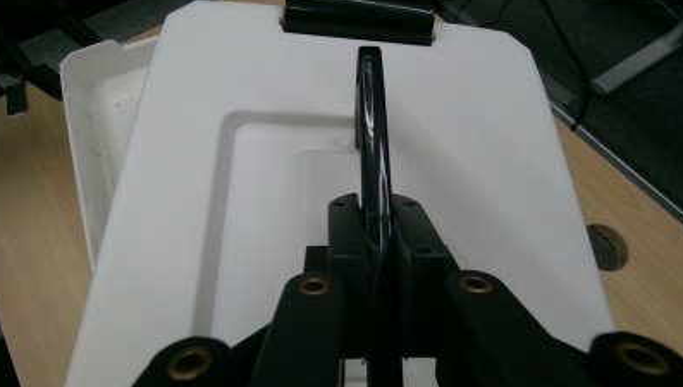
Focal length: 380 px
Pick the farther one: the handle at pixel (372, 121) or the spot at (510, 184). spot at (510, 184)
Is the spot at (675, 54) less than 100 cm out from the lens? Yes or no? no
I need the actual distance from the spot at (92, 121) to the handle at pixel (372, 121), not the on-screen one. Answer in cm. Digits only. 40.1
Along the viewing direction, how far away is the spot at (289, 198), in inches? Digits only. 5.7
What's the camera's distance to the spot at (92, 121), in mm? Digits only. 388
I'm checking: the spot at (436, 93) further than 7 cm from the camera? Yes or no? yes
